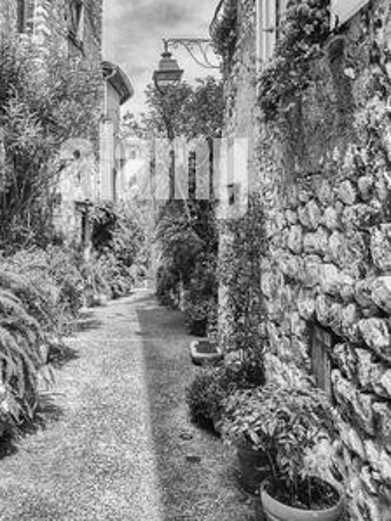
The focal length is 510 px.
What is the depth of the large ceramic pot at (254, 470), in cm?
327.9
